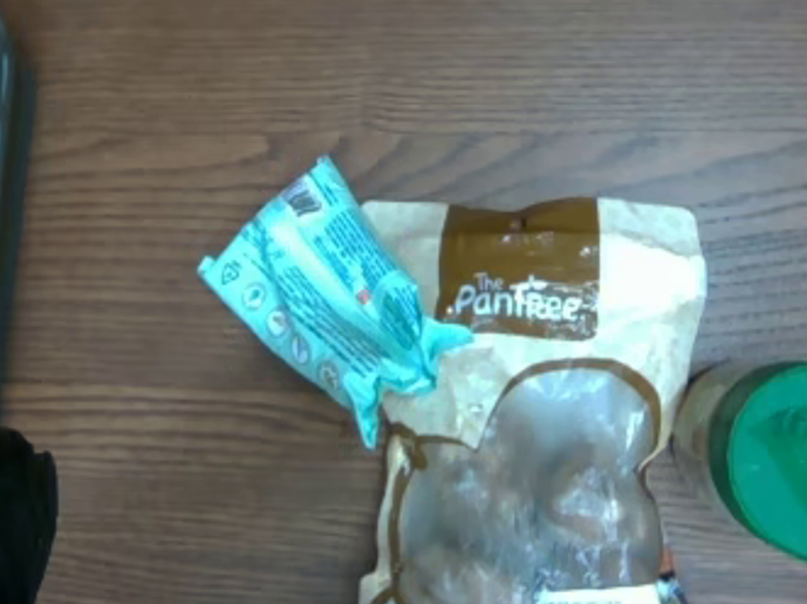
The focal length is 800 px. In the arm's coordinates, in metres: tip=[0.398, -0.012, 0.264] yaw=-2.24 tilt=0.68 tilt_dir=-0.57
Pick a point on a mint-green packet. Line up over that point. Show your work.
Mint-green packet: pixel (305, 273)
Where the gripper would land: (458, 405)
Error right in the picture ≈ -0.064 m
Error up in the picture ≈ 0.054 m
Picture right, in the arm's axes = (cos(yaw), sin(yaw)) = (cos(-2.24), sin(-2.24)) = (-0.620, -0.784)
Picture up, in the arm's axes = (-sin(yaw), cos(yaw)) = (0.784, -0.620)
Move = error right · picture right + error up · picture up = -0.064 · (-0.620, -0.784) + 0.054 · (0.784, -0.620) = (0.082, 0.017) m
Goal = tip + move = (0.398, -0.012) + (0.082, 0.017) = (0.480, 0.005) m
Distance to move = √(0.082² + 0.017²) = 0.084 m
Already lined up (within 0.02 m)? 0.084 ≥ 0.02, so no
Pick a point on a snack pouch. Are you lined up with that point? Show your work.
Snack pouch: pixel (522, 549)
Where the gripper would land: (458, 405)
Error right in the picture ≈ 0.026 m
Error up in the picture ≈ -0.055 m
Picture right, in the arm's axes = (cos(yaw), sin(yaw)) = (cos(-2.24), sin(-2.24)) = (-0.620, -0.784)
Picture up, in the arm's axes = (-sin(yaw), cos(yaw)) = (0.784, -0.620)
Move = error right · picture right + error up · picture up = 0.026 · (-0.620, -0.784) + (-0.055) · (0.784, -0.620) = (-0.059, 0.014) m
Goal = tip + move = (0.398, -0.012) + (-0.059, 0.014) = (0.339, 0.002) m
Distance to move = √((-0.059)² + 0.014²) = 0.061 m
Lined up (within 0.02 m)? 0.061 ≥ 0.02, so no
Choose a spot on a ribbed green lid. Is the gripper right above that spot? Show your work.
Ribbed green lid: pixel (803, 405)
Where the gripper would land: (458, 405)
Error right in the picture ≈ 0.119 m
Error up in the picture ≈ 0.003 m
Picture right, in the arm's axes = (cos(yaw), sin(yaw)) = (cos(-2.24), sin(-2.24)) = (-0.620, -0.784)
Picture up, in the arm's axes = (-sin(yaw), cos(yaw)) = (0.784, -0.620)
Move = error right · picture right + error up · picture up = 0.119 · (-0.620, -0.784) + 0.003 · (0.784, -0.620) = (-0.071, -0.095) m
Goal = tip + move = (0.398, -0.012) + (-0.071, -0.095) = (0.327, -0.107) m
Distance to move = √((-0.071)² + (-0.095)²) = 0.119 m
Lined up (within 0.02 m)? 0.119 ≥ 0.02, so no
